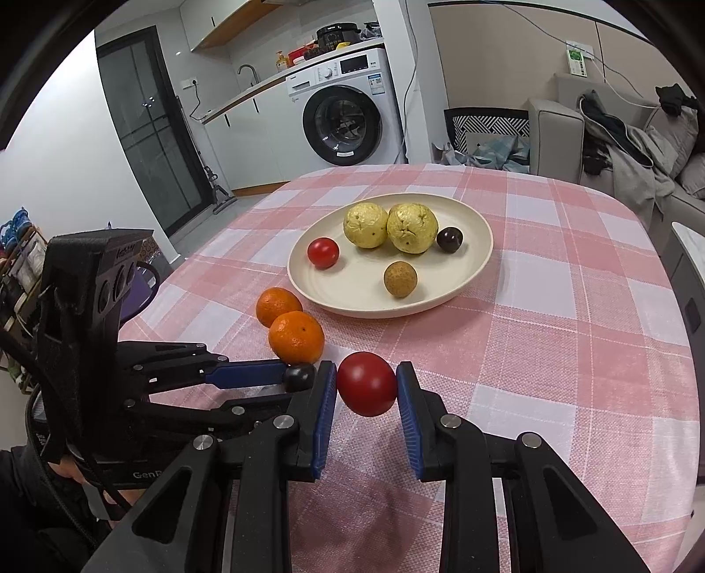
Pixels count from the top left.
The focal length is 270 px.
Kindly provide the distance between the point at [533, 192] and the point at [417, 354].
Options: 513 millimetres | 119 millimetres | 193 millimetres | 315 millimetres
315 millimetres
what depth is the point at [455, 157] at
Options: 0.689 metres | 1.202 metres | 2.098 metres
1.202 metres
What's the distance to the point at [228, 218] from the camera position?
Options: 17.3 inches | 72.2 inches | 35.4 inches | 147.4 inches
72.2 inches
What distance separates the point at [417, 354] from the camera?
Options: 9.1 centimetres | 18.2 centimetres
18.2 centimetres
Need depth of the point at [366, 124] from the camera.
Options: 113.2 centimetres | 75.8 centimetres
113.2 centimetres
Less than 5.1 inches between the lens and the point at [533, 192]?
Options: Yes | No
No
